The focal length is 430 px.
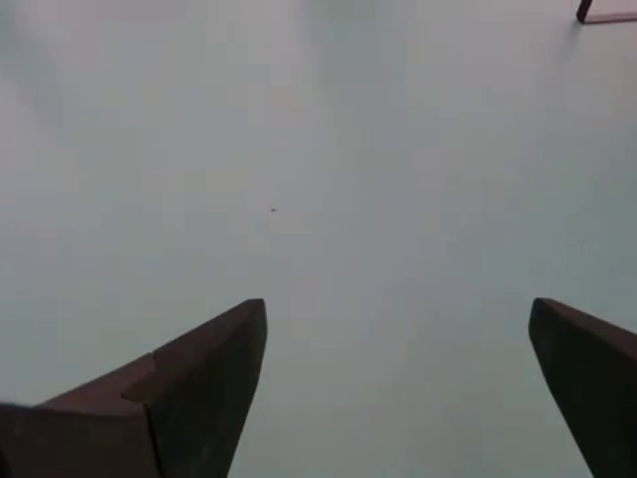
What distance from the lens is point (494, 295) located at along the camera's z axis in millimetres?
172

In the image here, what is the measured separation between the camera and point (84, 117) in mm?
261

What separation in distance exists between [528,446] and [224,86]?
25.3 centimetres

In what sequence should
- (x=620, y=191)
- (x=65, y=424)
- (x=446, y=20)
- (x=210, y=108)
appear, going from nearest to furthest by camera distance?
1. (x=65, y=424)
2. (x=620, y=191)
3. (x=210, y=108)
4. (x=446, y=20)

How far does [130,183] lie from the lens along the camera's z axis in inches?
8.81

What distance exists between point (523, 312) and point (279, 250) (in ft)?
0.348

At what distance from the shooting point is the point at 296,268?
186mm

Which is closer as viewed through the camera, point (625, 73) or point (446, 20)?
point (625, 73)

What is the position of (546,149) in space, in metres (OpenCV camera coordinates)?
(0.128, -0.050, 0.230)

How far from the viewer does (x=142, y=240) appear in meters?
0.200

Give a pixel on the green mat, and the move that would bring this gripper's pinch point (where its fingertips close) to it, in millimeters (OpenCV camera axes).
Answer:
[368,159], offset (7, -61, 121)

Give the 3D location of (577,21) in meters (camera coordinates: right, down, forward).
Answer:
(0.209, -0.175, 0.326)

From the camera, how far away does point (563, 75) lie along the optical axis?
278 mm

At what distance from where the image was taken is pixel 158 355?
3.02 inches

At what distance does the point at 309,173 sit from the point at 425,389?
0.123 m

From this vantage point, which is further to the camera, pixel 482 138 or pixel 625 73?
pixel 625 73

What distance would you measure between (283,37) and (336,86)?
75 mm

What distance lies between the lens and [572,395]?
0.276 feet
